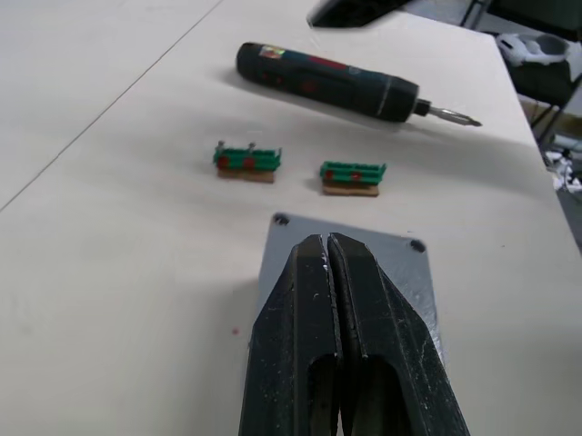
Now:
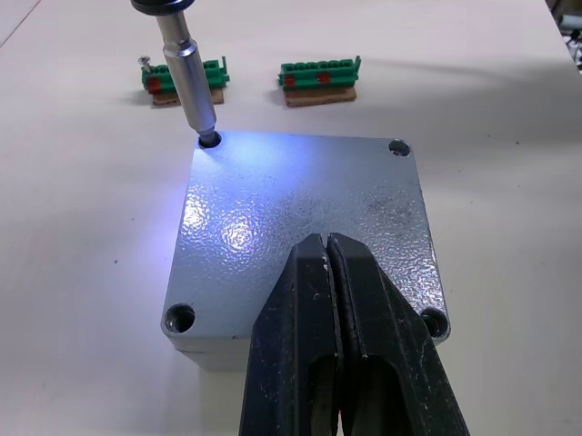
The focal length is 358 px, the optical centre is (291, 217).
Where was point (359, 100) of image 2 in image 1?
[381, 197]
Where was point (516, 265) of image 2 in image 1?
[496, 350]
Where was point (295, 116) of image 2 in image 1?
[327, 203]
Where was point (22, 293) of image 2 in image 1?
[104, 311]
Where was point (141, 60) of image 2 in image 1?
[218, 143]
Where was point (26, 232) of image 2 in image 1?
[111, 262]
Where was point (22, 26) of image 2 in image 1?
[123, 100]
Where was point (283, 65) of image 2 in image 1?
[325, 162]
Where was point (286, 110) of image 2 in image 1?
[321, 196]
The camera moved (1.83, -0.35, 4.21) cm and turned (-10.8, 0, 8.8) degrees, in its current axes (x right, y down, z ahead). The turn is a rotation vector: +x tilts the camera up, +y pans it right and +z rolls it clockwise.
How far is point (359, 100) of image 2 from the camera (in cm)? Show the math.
Same point in image 1: (381, 197)
Lens distortion: small
Without the rotation = (381, 197) rotated by (10.8, 0, -8.8) degrees = (374, 114)
Shift in x = 374 - 359 = 15 px
Pixels from centre = 374 - 291 = 83 px
Depth = (focal length * move right - pixels from centre * move ahead) / shift = (358 * 1.83 - 83 * 4.21) / 15 = (655.14 - 349.43) / 15 = 305.71 / 15 = 20.4 cm
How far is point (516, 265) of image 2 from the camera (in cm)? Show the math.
Same point in image 1: (496, 350)
Lens distortion: small
Without the rotation = (496, 350) rotated by (10.8, 0, -8.8) degrees = (500, 247)
Shift in y = 247 - 265 = -18 px
Pixels from centre = 247 - 217 = 30 px
Depth = (focal length * move down - pixels from centre * move ahead) / shift = (358 * (-0.35) - 30 * 4.21) / (-18) = (-125.3 - 126.3) / (-18) = -251.6 / (-18) = 14.0 cm
